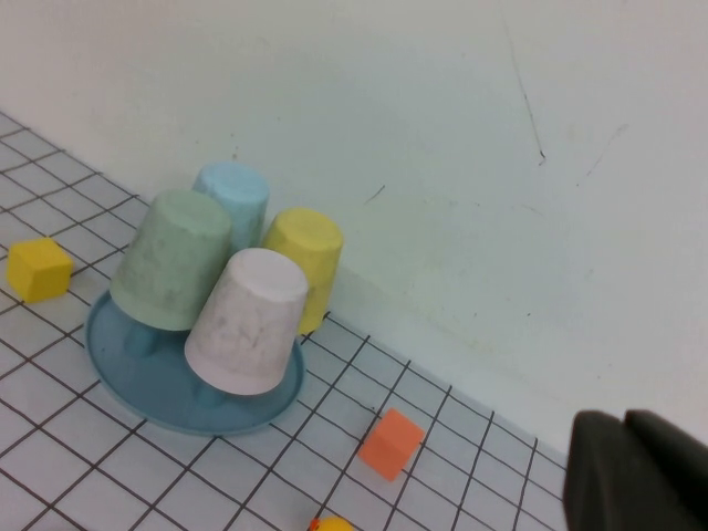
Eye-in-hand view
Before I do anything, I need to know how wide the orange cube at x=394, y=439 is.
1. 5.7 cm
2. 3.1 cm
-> 2.
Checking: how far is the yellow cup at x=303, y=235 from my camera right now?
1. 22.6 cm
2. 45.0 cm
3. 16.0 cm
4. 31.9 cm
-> 2.
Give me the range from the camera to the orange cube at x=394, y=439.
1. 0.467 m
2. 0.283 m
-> 1.
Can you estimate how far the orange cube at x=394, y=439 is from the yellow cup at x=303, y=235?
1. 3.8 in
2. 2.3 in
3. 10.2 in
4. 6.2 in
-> 4.
